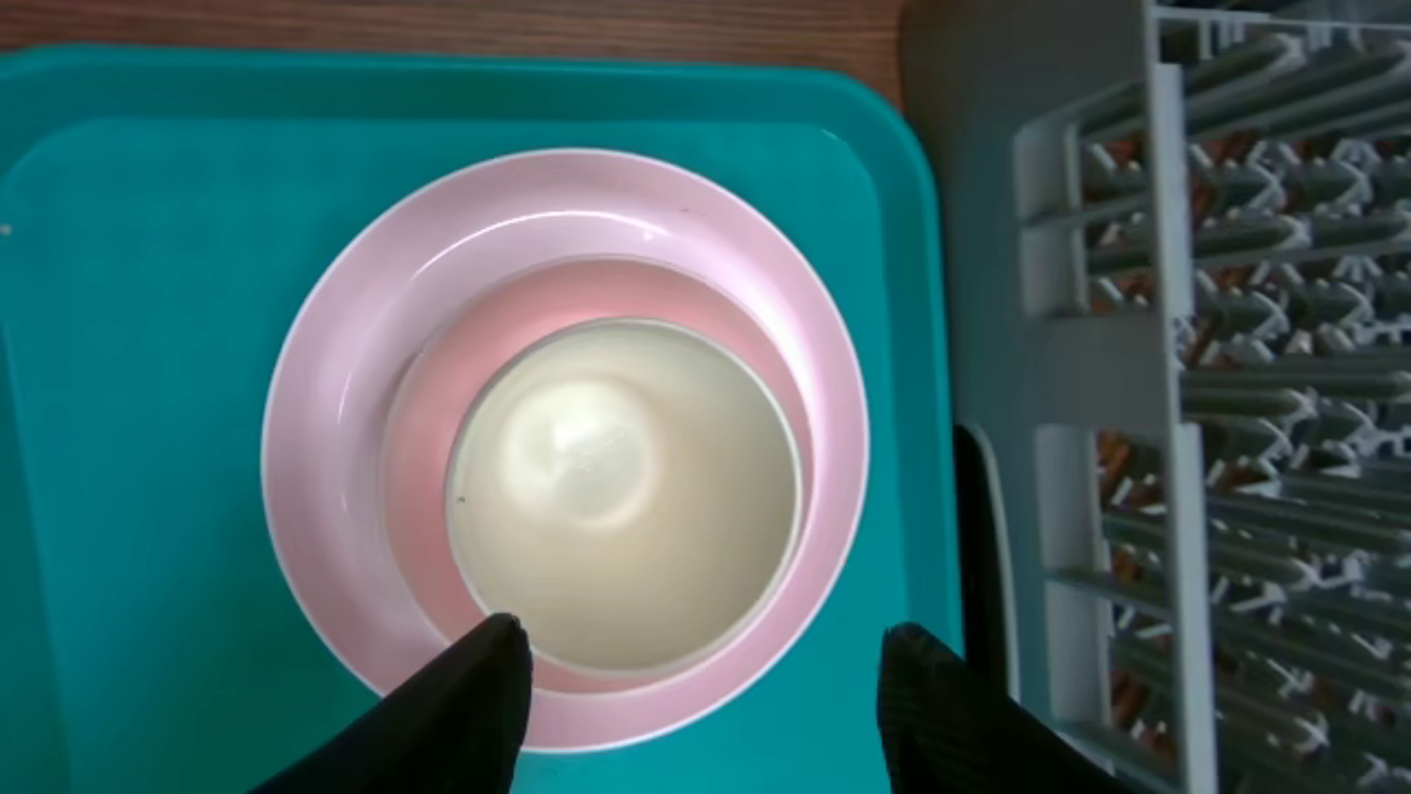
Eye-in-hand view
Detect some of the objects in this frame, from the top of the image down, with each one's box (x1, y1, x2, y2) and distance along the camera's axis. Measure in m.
gray plastic dish rack: [902, 0, 1411, 794]; 0.188 m
teal tray: [0, 49, 961, 794]; 0.204 m
pink bowl: [262, 150, 869, 752]; 0.217 m
pink bowl: [384, 260, 811, 693]; 0.208 m

